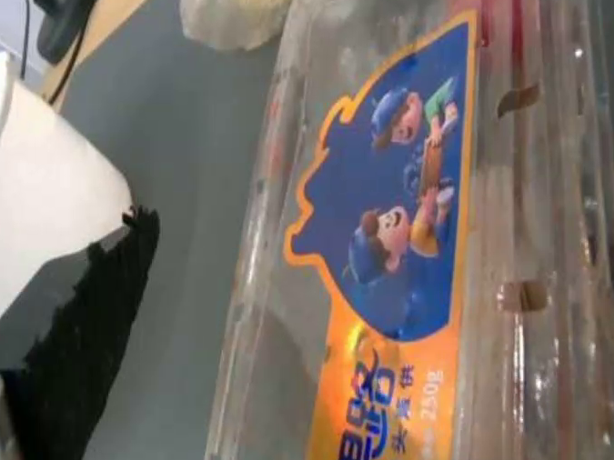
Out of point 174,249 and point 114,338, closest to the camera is point 114,338.
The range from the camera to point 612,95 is 11.8 centimeters.
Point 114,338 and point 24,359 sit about 2.6 centimeters from each other.
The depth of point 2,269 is 19.8 centimeters.
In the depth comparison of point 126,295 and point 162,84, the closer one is point 126,295.
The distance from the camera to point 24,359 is 7.0 centimeters.
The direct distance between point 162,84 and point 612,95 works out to 29.3 centimeters.
